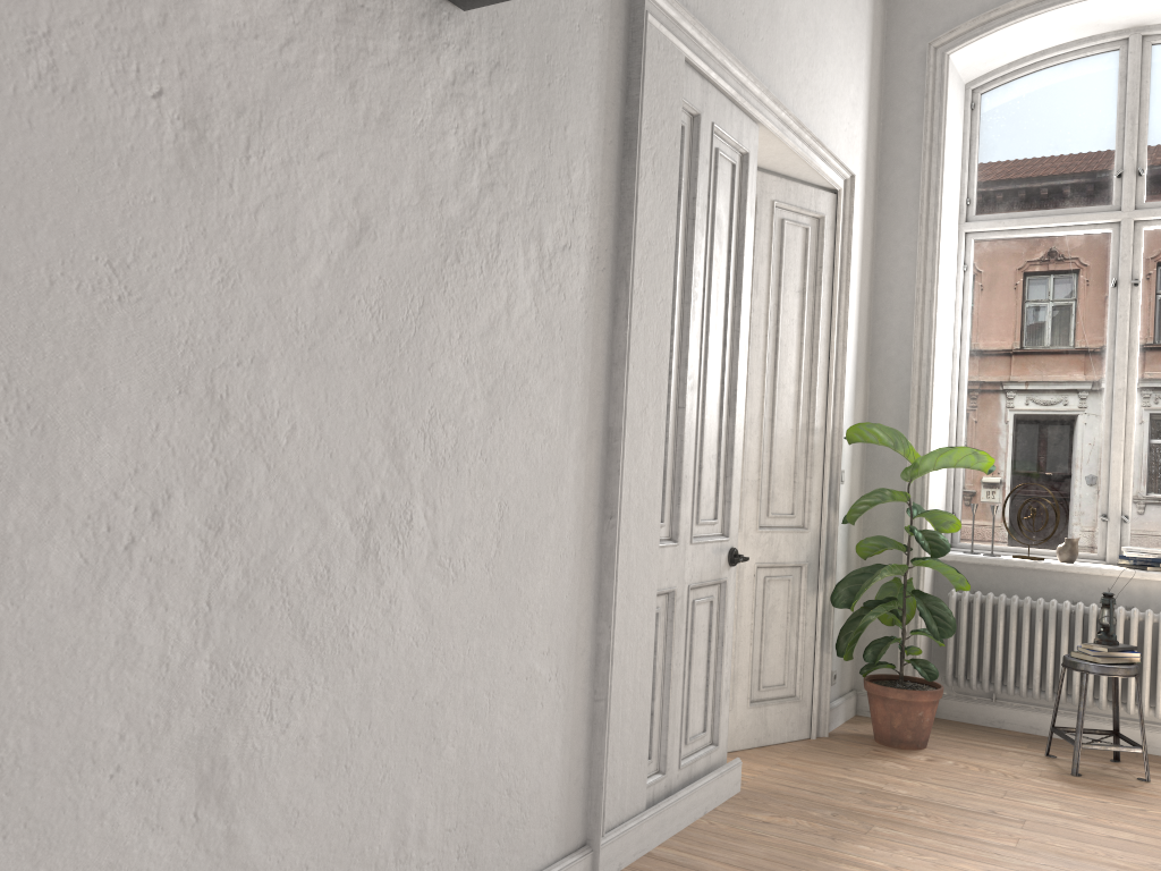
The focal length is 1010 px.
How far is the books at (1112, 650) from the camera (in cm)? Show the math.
Endpoints: (1076, 647), (1138, 652)
Physical span: about 30.3 cm
Span in pixels = sqrt((1138 - 1076)^2 + (652 - 647)^2) = 62 px
Depth = focal length * physical span / span in pixels = 1010 * 30.3 / 62 = 493.6 cm
